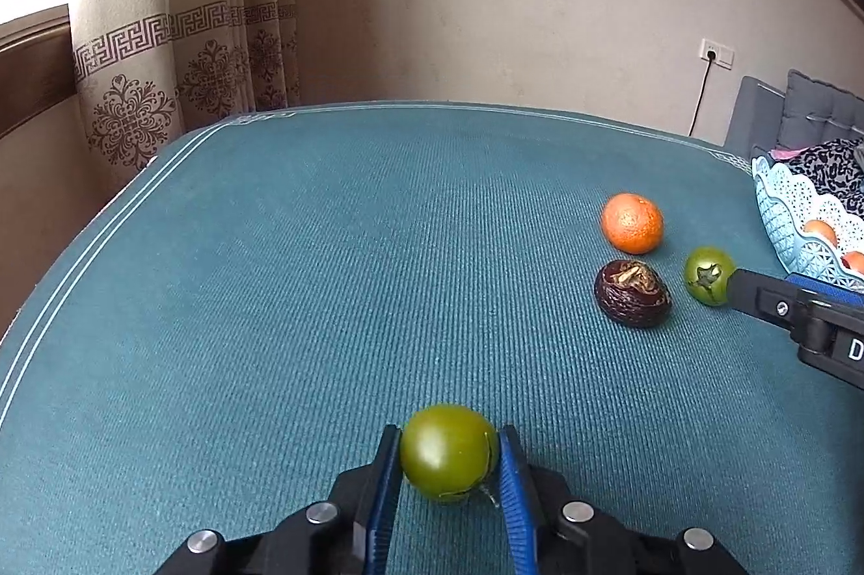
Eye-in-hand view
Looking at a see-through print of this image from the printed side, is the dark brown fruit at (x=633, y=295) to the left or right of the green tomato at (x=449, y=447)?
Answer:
right
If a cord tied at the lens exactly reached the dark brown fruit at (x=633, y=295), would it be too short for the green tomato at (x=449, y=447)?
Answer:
no
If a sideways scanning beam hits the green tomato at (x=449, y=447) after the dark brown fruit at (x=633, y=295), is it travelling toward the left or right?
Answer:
left
